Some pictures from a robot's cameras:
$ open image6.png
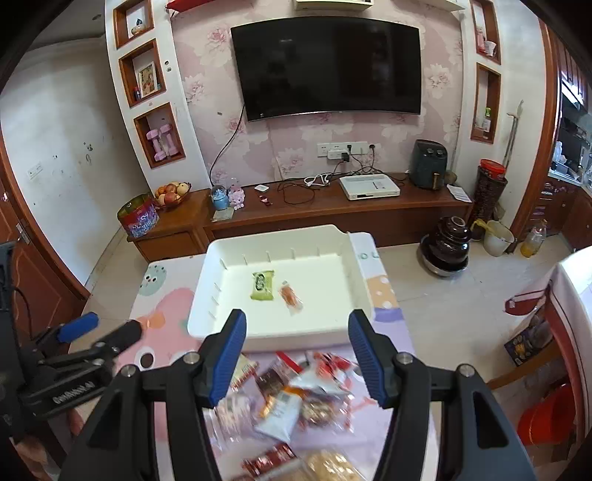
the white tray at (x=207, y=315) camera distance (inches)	16.1
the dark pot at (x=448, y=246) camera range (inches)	42.2
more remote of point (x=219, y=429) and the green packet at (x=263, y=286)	green packet at (x=263, y=286)
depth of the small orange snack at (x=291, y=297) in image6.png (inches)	17.6
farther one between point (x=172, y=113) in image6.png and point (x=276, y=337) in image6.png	point (x=172, y=113) in image6.png
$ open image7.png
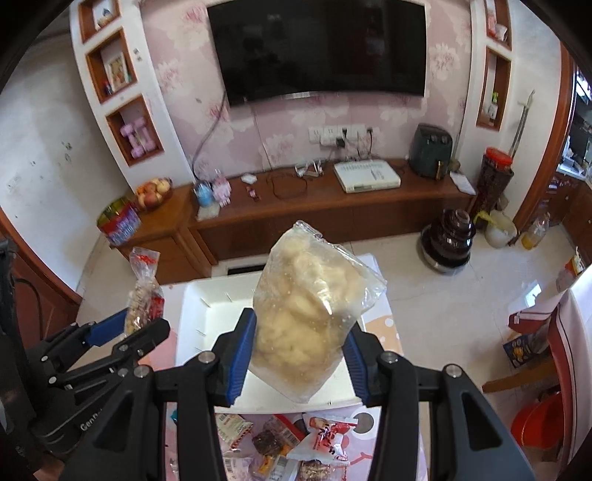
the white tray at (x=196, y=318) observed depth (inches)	15.6
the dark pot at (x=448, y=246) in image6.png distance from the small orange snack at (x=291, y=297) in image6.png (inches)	42.3
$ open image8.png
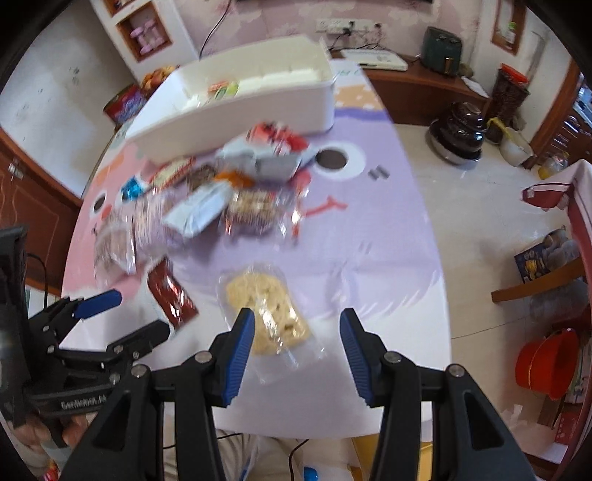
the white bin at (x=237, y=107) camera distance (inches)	8.4
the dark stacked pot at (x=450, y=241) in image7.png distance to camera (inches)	39.4
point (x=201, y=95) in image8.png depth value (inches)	14.4
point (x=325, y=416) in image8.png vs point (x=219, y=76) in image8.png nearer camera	point (x=325, y=416) in image8.png
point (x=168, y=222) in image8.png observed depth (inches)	7.1
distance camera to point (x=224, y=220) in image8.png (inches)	8.6
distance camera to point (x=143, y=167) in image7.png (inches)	40.3
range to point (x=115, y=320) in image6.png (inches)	46.8
